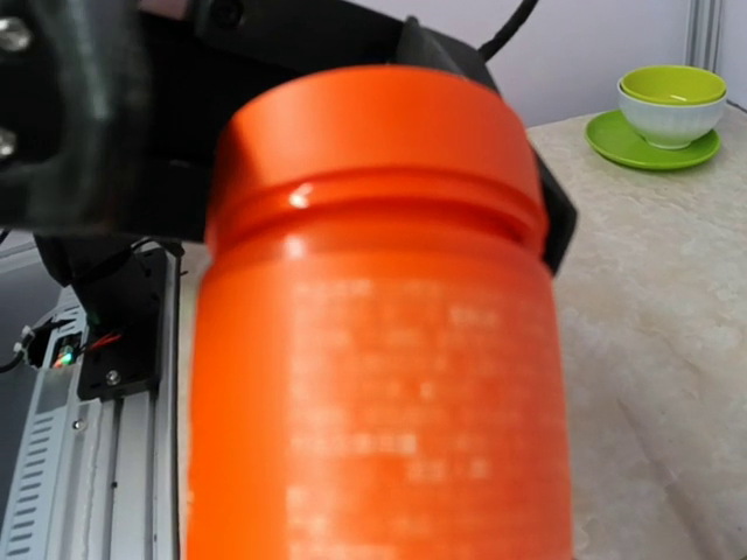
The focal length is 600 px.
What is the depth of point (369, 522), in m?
0.054
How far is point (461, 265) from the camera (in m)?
0.064
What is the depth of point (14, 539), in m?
0.350
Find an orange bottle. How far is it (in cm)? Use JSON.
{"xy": [379, 408], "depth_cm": 5.8}
